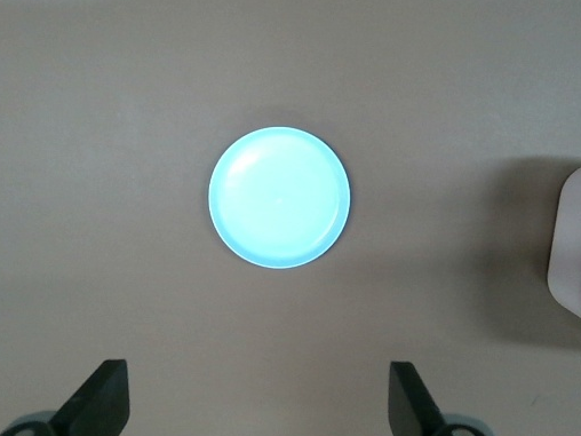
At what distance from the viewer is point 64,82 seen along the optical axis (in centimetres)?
59.1

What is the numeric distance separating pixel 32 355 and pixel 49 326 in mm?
52

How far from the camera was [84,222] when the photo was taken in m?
0.61

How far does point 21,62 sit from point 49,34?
54 mm

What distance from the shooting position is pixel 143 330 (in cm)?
62.5

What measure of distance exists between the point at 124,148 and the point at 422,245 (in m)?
0.43

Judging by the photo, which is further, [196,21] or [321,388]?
[321,388]

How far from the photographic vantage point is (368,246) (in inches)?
23.80

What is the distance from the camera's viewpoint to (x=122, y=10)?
22.84 inches

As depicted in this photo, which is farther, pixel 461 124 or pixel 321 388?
pixel 321 388

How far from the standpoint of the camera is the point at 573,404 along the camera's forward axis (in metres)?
0.62

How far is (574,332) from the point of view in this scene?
61.0cm

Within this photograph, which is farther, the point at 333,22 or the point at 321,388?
the point at 321,388

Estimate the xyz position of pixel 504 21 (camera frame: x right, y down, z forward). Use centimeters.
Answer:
(27.6, -25.3, 56.9)

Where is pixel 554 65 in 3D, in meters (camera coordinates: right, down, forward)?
(0.341, -0.197, 0.573)

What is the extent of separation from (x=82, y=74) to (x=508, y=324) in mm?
672

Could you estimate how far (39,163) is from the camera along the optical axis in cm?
60.4

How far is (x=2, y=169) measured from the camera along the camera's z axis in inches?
23.87

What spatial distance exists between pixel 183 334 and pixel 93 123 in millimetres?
317

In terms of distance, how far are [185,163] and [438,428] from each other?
533 millimetres

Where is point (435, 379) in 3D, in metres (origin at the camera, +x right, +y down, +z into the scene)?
(0.203, 0.227, 0.622)
